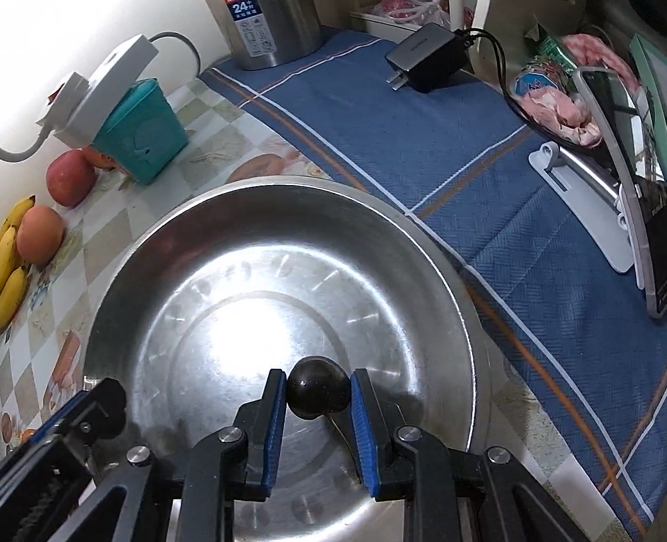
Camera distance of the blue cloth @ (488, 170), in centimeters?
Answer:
18.7
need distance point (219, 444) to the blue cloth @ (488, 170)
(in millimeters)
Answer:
221
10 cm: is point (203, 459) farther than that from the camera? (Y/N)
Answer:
N
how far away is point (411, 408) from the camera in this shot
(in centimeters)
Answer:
12.9
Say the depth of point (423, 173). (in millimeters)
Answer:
194
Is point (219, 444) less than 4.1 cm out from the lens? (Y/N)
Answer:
N
